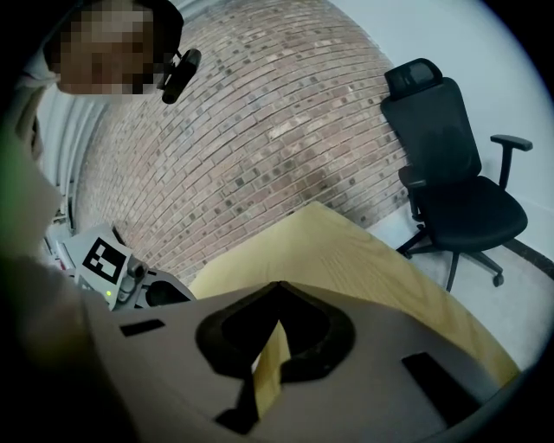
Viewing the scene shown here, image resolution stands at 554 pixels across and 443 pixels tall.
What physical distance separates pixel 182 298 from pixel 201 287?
9.41 inches

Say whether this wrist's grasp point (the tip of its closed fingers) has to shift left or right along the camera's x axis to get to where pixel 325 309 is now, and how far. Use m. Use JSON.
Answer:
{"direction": "right", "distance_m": 0.031}

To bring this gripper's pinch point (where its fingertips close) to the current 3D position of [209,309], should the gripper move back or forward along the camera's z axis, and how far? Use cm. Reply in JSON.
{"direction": "back", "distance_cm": 5.4}

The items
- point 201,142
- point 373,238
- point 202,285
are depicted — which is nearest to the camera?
point 373,238

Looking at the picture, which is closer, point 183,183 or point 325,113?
point 325,113

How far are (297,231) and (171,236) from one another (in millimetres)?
923

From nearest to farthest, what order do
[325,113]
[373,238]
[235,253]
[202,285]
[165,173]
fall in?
1. [373,238]
2. [202,285]
3. [235,253]
4. [325,113]
5. [165,173]

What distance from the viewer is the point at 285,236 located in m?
0.376

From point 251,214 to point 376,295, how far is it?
2.216 feet

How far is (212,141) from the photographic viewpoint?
596 mm

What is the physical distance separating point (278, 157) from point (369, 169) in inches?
20.39

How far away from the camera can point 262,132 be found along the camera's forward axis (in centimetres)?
58.8

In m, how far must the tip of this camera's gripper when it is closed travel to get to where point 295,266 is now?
0.137

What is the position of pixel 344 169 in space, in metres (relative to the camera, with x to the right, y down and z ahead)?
(0.356, -0.263, 0.636)

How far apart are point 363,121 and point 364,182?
0.346 meters

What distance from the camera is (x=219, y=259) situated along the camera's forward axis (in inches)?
21.58

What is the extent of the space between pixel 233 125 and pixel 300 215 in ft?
1.890

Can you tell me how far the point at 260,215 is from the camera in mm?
726

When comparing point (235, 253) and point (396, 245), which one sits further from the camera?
point (396, 245)

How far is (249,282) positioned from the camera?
0.265 m

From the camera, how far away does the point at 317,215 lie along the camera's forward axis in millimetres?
372

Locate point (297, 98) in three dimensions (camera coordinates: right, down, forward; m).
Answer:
(0.098, -0.614, 0.525)

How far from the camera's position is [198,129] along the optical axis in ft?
1.875

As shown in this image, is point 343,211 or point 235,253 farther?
point 343,211

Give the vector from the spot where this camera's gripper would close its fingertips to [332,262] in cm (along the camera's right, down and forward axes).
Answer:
(9.1, 1.6, 8.0)

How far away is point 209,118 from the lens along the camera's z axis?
1.818 ft

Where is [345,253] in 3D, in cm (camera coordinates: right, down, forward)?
(10.6, 5.5, 18.7)
